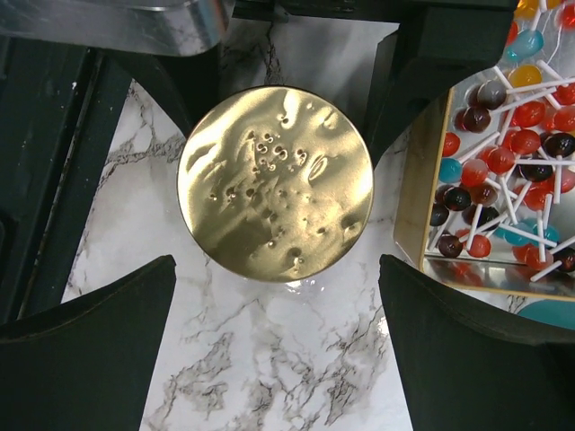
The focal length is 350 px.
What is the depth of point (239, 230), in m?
0.147
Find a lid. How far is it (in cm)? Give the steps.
Position in the image: (274, 185)
Edges: (206, 115), (344, 253)
Apparent size = √((344 - 206)² + (253 - 115)²) = 195 px
Physical size ≈ 8.0 cm
Distance from the camera = focal length · physical size / apparent size = 350 · 8.0 / 195 = 14.4 cm
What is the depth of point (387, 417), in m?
0.251
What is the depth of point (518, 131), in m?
0.193
